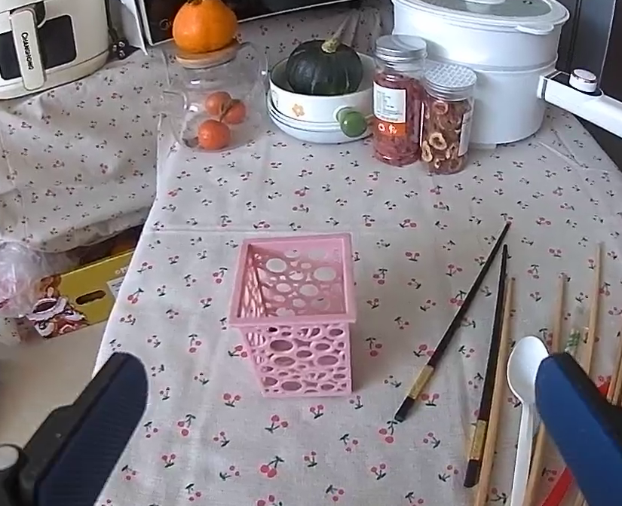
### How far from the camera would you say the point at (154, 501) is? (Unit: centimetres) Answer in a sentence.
The point at (154, 501) lies at roughly 28.0 centimetres from the camera.

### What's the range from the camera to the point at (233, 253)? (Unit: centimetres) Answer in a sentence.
The z-distance from the camera to the point at (233, 253) is 45.6 centimetres.

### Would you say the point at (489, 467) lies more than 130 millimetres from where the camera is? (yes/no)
yes

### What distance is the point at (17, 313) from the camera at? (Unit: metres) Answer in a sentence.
The point at (17, 313) appears at a camera distance of 0.622 metres.

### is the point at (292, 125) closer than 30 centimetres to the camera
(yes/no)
no

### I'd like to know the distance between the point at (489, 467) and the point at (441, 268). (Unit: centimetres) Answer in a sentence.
The direct distance between the point at (489, 467) and the point at (441, 268) works out to 19.9 centimetres.

